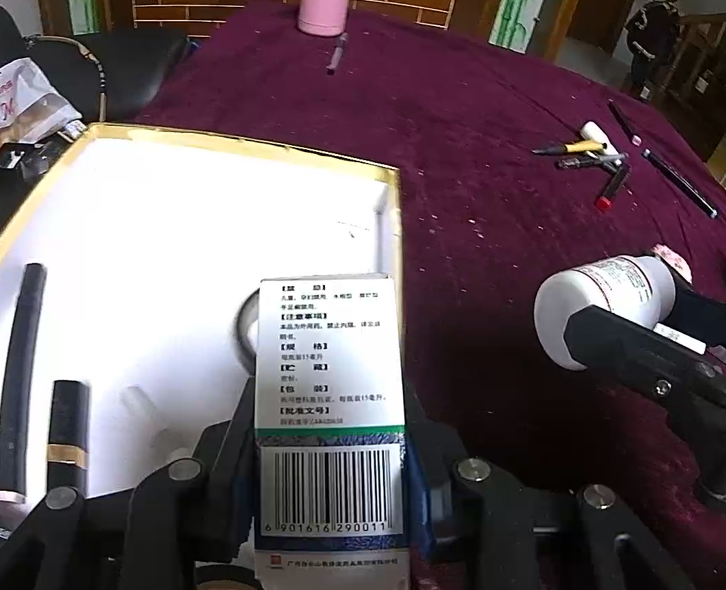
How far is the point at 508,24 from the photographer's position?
1.19 meters

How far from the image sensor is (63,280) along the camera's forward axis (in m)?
0.21

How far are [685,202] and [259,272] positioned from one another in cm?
57.9

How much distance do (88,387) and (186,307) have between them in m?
0.07

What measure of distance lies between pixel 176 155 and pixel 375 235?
0.15 m

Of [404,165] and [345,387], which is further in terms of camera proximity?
[404,165]

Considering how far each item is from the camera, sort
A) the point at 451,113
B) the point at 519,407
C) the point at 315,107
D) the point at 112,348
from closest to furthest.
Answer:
the point at 112,348 → the point at 519,407 → the point at 315,107 → the point at 451,113

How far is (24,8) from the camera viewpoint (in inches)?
32.09

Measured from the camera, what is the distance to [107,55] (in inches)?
33.59

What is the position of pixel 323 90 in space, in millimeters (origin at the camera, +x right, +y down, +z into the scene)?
(-39, -220, 412)

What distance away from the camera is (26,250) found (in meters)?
0.20

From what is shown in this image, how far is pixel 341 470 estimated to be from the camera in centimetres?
8.8

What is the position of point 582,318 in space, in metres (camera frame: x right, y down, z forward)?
(0.068, 0.008, 0.118)

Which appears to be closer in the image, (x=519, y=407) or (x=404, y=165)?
(x=519, y=407)

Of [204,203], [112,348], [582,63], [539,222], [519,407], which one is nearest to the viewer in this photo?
[112,348]

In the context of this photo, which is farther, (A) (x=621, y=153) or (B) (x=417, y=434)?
(A) (x=621, y=153)

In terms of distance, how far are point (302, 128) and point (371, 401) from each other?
1.061 ft

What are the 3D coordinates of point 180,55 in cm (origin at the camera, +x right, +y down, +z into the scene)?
(-49.5, -66.2, 94.4)

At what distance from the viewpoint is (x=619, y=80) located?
324.2cm

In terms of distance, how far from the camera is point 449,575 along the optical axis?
0.17 m

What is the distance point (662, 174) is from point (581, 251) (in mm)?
332

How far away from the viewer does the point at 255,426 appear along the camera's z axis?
0.299 feet

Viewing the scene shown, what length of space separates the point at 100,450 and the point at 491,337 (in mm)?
236
